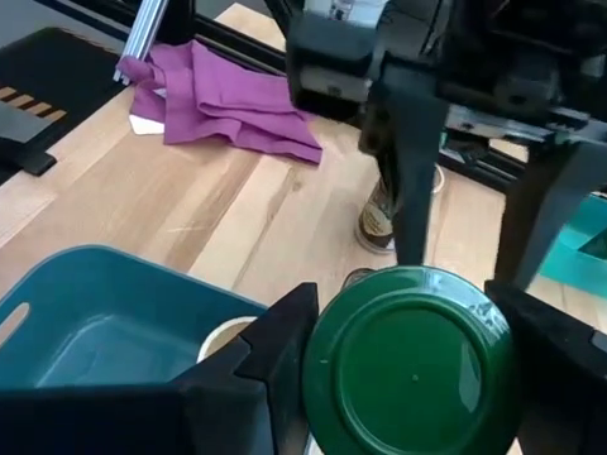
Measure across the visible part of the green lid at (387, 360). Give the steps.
Physical size ≈ 4.3 cm
Endpoints: (304, 360), (514, 360)
Size in the image = 514 - 304 = 210 px
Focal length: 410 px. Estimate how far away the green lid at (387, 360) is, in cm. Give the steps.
Distance from the camera = focal length * physical size / size in the image = 410 * 4.3 / 210 = 8.4 cm
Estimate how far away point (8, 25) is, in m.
1.483
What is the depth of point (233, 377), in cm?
6.0
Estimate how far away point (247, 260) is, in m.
0.404
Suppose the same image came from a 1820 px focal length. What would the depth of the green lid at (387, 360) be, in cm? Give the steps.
Distance from the camera = focal length * physical size / size in the image = 1820 * 4.3 / 210 = 37.3 cm
